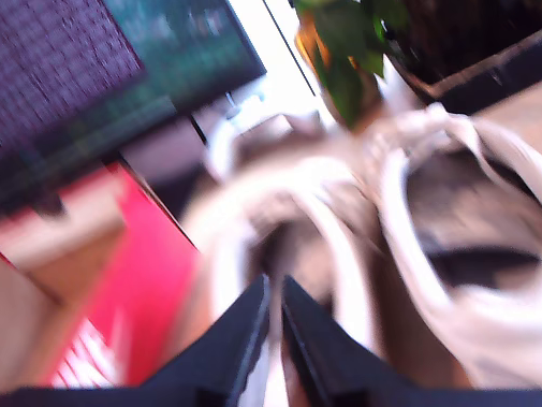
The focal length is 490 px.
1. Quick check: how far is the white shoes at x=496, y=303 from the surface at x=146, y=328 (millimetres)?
298 millimetres
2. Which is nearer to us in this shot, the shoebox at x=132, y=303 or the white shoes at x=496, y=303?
the white shoes
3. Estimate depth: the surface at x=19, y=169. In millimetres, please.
547 millimetres
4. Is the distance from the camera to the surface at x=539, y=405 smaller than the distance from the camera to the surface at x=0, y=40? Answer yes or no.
yes
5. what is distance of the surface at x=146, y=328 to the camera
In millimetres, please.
400 millimetres
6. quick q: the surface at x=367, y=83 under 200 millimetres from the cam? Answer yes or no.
no
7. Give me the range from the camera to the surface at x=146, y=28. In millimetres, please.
439 millimetres
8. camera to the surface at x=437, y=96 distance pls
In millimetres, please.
414 millimetres
